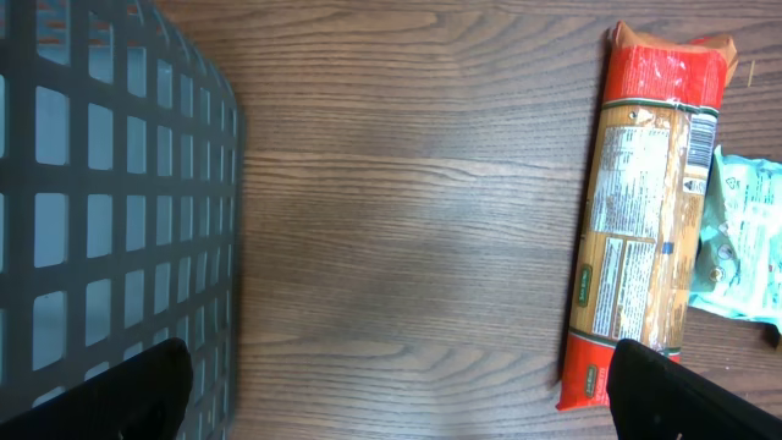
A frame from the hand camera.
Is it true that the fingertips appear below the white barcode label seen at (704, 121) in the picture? Yes.
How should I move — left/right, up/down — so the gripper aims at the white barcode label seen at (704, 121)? For a straight-on approach to the white barcode label seen at (704, 121), shift the end effector 229 millimeters right and 11 millimeters up.
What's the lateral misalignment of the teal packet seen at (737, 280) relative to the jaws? Lining my fingers up with the teal packet takes a sideways move of 257 millimeters right.
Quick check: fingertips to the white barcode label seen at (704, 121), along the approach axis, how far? In the pointing direction, the distance still to close between the jaws and the white barcode label seen at (704, 121) is 220 millimeters.
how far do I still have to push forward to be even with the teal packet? Looking down the gripper's axis, the fingertips are behind the teal packet by 172 millimeters.
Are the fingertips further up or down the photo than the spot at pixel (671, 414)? The fingertips are further up in the photo.
